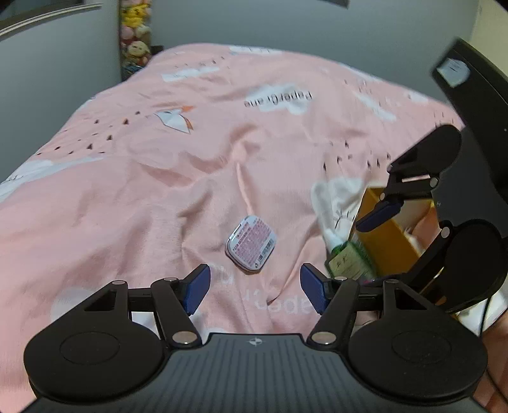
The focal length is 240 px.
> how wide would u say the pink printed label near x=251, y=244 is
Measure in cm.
3.2 centimeters, roughly.
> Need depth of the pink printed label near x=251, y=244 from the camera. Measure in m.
Roughly 0.262 meters.
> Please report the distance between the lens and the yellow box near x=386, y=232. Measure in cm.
Its depth is about 23.2 centimeters.
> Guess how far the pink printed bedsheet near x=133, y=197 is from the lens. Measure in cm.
I'd estimate 22.0 centimeters.
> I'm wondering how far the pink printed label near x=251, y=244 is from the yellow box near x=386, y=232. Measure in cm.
Looks like 15.1 centimeters.
